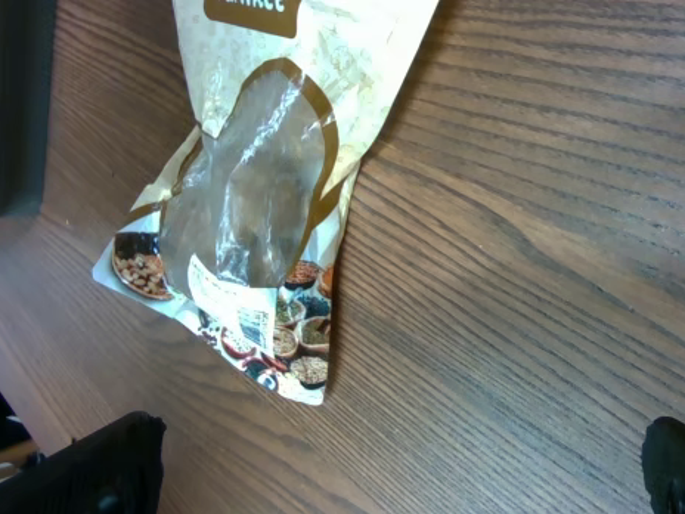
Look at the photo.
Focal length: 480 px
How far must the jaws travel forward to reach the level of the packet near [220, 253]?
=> 111 millimetres.
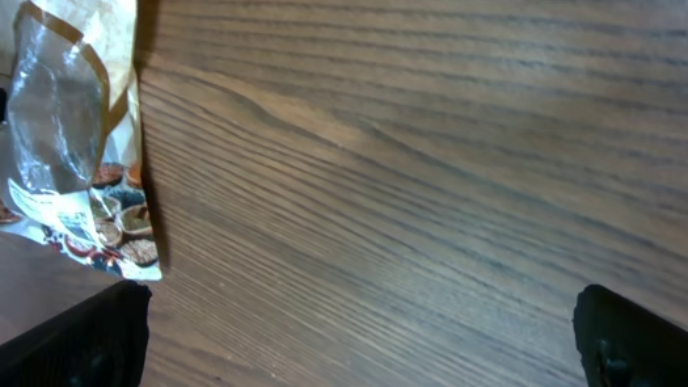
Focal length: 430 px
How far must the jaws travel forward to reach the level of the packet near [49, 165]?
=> 113 millimetres.
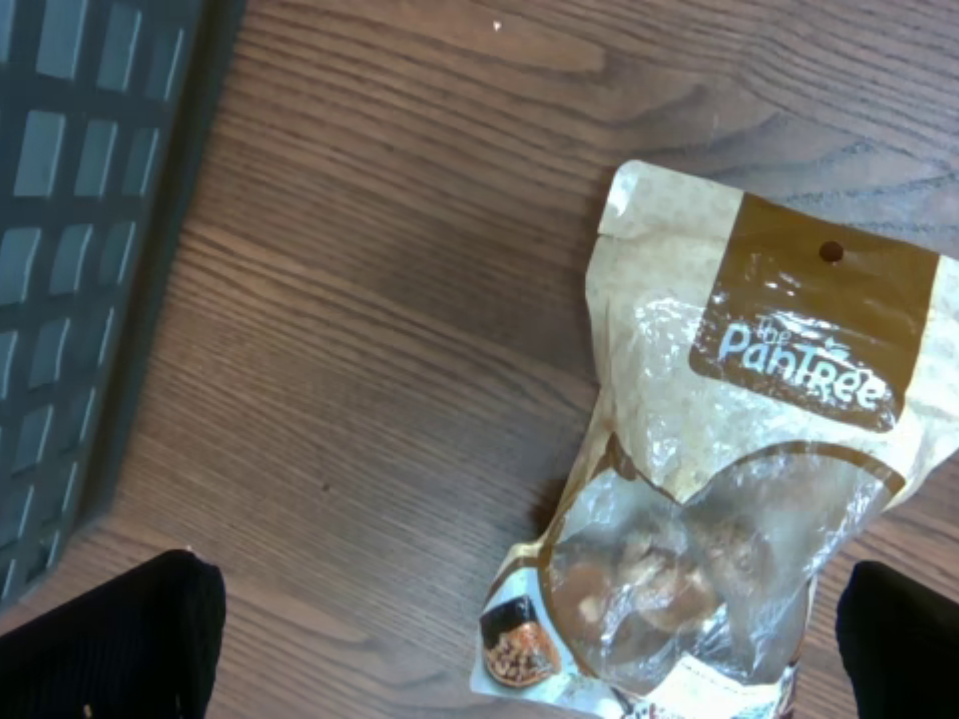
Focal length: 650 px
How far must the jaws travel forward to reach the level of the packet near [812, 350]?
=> 120 millimetres.
